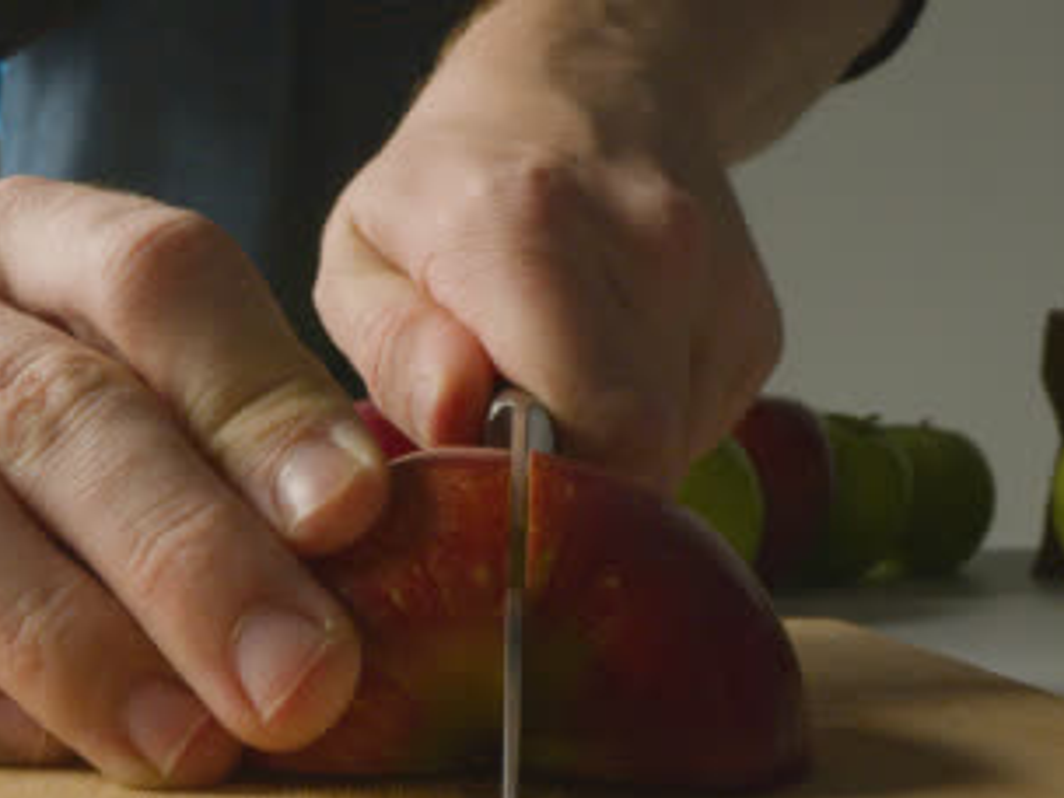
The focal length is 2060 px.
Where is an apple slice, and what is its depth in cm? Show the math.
Position in the image: (593, 638)
Endpoints: (320, 575), (796, 680)
Size in the image = sqrt((796 - 320)**2 + (680 - 575)**2) = 487 px
Actual size ~ 7.8 cm
Depth = focal length * actual size / size in the image = 2060 * 7.8 / 487 = 33.0 cm
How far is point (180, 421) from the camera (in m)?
0.328
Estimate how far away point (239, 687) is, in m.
0.314
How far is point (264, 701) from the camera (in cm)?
31.4
